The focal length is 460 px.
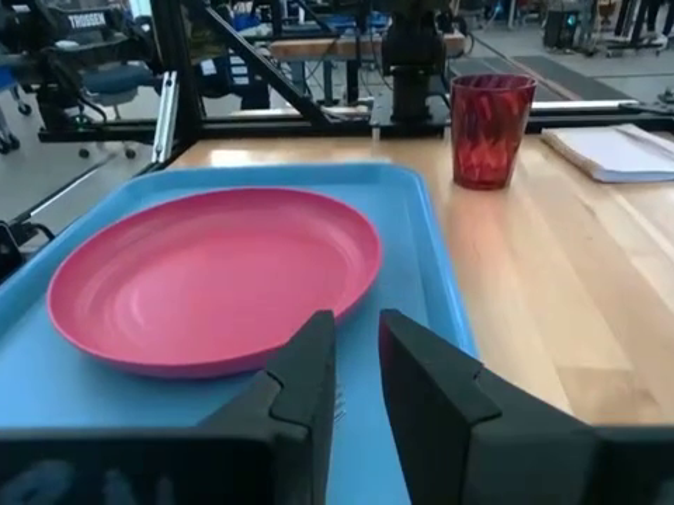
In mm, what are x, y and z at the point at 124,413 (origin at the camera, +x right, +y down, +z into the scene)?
(-127, 96, 266)

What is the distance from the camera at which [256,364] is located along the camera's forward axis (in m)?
0.274

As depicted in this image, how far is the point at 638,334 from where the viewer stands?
31.2 cm

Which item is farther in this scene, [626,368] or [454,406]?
[626,368]

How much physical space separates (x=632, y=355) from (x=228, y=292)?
287mm

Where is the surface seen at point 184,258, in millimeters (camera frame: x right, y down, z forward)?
(-137, 6, 405)

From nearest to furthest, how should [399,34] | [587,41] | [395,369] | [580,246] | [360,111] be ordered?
[395,369]
[580,246]
[399,34]
[360,111]
[587,41]

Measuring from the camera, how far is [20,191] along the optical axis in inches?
108.44

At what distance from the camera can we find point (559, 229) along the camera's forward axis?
1.452ft

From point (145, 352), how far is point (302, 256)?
15.2 centimetres

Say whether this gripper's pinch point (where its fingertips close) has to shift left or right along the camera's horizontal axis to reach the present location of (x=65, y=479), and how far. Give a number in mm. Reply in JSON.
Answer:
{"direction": "left", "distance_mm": 28}

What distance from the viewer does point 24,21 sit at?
0.699 m

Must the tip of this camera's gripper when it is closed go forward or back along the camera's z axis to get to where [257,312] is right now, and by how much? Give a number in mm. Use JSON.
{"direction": "forward", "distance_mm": 229}

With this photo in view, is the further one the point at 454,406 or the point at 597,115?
the point at 597,115

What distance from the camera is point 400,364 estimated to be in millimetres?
86

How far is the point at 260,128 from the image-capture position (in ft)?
2.411

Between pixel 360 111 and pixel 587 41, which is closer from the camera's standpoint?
pixel 360 111

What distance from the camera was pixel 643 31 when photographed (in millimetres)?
5019

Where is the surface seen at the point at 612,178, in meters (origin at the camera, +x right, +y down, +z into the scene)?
(0.315, -0.084, 0.527)

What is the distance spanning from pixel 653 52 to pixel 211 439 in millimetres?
6071

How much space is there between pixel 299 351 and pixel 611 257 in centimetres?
39.7

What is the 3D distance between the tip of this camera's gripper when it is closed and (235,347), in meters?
0.215

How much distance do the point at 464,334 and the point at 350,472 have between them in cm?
11.1

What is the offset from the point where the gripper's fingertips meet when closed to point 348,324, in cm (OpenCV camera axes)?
(0.1, 3.3, 22.0)

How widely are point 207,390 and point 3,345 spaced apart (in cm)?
16.8

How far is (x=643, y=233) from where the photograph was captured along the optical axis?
0.427m

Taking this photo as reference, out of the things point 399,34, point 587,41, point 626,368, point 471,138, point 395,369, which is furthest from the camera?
point 587,41
